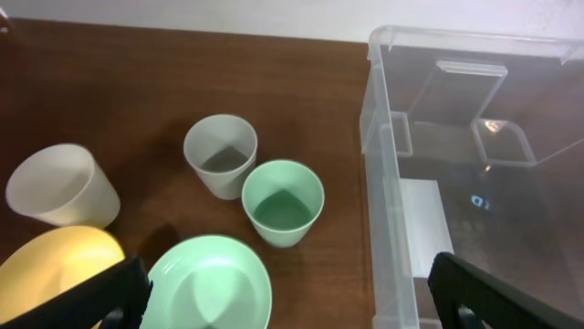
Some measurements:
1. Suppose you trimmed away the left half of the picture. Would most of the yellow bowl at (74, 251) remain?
no
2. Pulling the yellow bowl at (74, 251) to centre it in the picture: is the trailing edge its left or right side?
left
